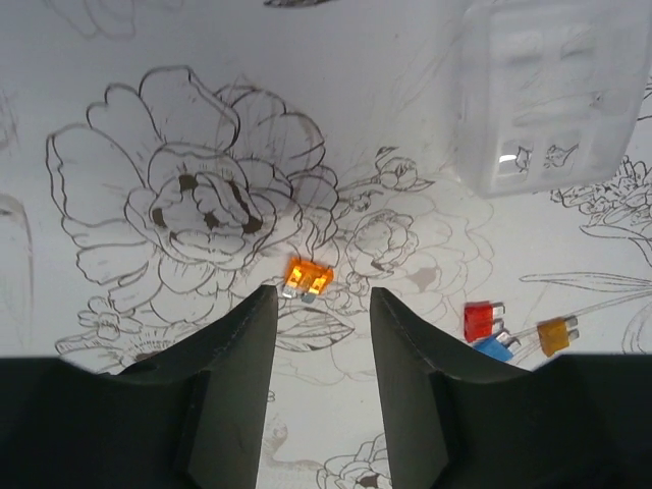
Which is the more faraway one, the spot at (225, 419) or the spot at (45, 88)? The spot at (45, 88)
How far away from the viewer does the spot at (422, 430) sit? 6.9cm
In terms of distance to the camera, which is greater: the spot at (535, 208) or the spot at (454, 31)? The spot at (535, 208)
depth from camera for the spot at (388, 97) 13.7cm
Depth of the spot at (63, 372) from the viewer? 3.7cm
